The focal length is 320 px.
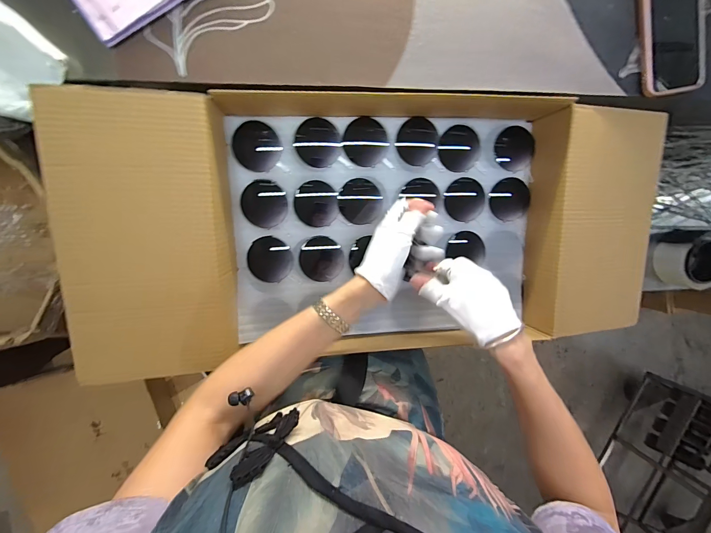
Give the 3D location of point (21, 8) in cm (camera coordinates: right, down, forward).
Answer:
(-33.9, -26.2, 32.8)

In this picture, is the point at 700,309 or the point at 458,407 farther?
the point at 458,407

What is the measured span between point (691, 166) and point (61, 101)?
37.64 inches

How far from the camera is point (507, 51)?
1.318 ft

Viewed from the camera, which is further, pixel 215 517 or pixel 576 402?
pixel 576 402

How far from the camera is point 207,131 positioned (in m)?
0.356

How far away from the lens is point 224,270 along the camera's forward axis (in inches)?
15.52

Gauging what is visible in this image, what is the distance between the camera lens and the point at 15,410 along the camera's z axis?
0.685 m

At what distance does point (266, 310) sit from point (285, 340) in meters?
0.141

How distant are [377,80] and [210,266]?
11.51 inches

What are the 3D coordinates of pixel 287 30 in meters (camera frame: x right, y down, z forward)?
(-0.077, -0.266, 0.364)

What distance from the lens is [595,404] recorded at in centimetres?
148.1

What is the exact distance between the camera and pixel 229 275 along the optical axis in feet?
1.345

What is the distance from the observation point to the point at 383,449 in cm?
23.6

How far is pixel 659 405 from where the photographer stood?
141.1 cm

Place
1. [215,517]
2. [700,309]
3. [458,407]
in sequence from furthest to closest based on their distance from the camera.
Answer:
[458,407], [700,309], [215,517]

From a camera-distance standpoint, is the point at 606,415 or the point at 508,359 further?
the point at 606,415

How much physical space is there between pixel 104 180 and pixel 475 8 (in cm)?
46.6

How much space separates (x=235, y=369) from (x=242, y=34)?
14.38 inches

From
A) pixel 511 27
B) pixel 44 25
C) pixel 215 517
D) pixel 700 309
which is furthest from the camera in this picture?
pixel 700 309

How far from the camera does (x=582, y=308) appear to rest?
470 millimetres

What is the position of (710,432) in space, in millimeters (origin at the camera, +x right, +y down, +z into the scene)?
(1456, 679, 1324)

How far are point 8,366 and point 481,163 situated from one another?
103.7 cm
